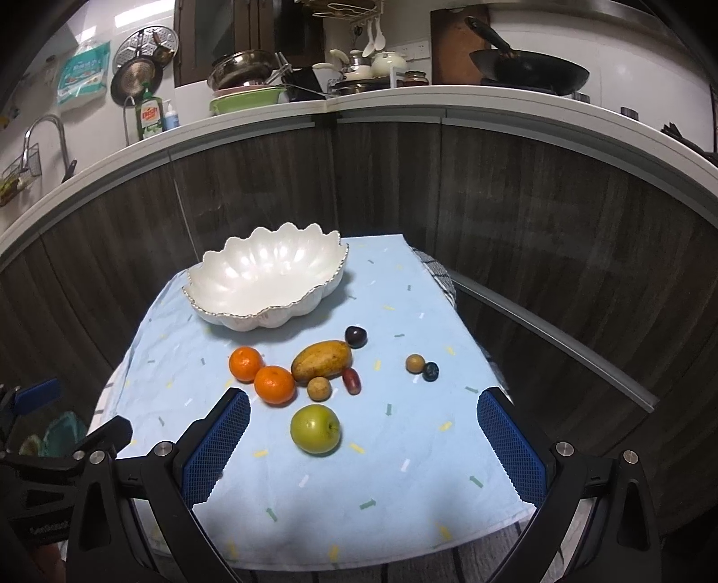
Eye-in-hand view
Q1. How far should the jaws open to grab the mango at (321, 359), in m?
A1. ~0.042 meters

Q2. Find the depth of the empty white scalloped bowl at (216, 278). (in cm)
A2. ~46.7 centimeters

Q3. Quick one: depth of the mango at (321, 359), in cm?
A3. ~30.7 centimeters

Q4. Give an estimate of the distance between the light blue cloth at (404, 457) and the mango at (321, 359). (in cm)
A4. ~14.1 centimeters

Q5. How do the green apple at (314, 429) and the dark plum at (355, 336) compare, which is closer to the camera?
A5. the green apple

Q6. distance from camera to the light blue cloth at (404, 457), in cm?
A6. ~23.6 centimeters

